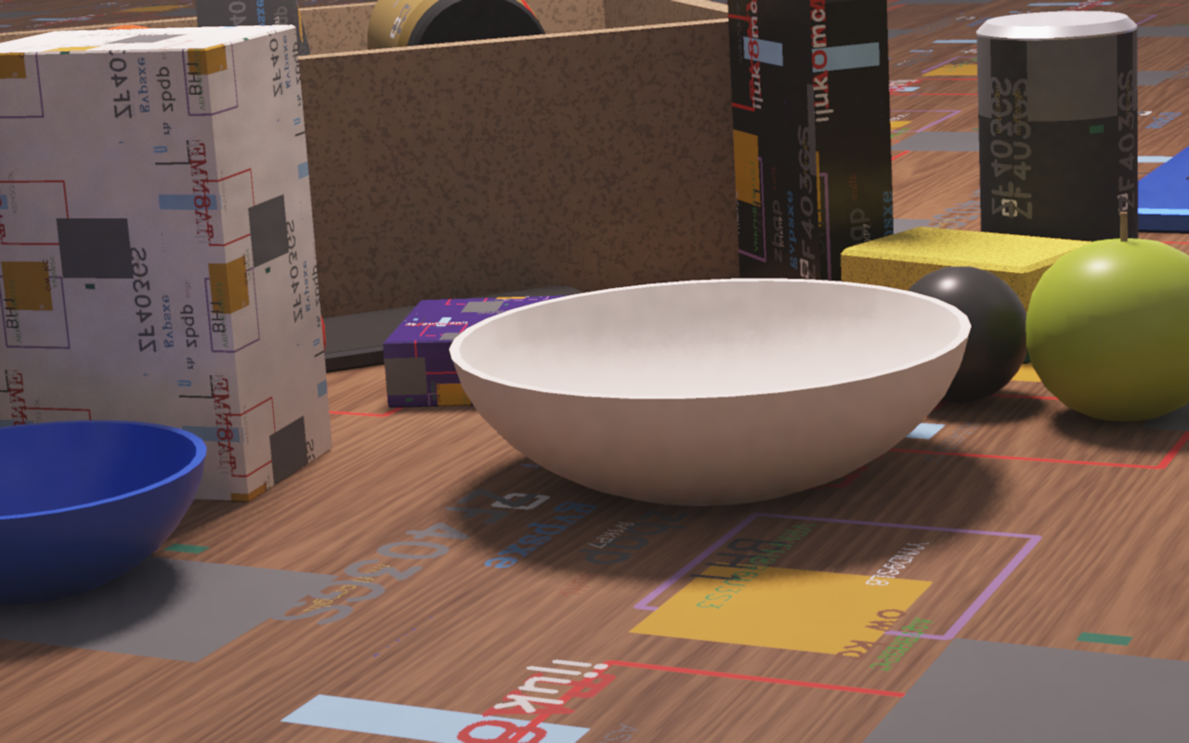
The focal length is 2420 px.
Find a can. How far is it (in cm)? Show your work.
Position in the image: (1058, 124)
Opposite edges: (1056, 12), (1058, 239)
Size in the image = sqrt((1058 - 1056)^2 + (239 - 12)^2) = 227 px
Actual size: about 9.5 cm
Depth = focal length * actual size / size in the image = 2420 * 9.5 / 227 = 101.3 cm
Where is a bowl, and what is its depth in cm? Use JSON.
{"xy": [712, 359], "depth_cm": 88.1}
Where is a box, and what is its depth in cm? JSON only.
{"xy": [163, 243], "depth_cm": 80.2}
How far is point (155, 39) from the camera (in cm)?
81.8
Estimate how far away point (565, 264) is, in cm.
110.5
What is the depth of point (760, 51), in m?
1.042
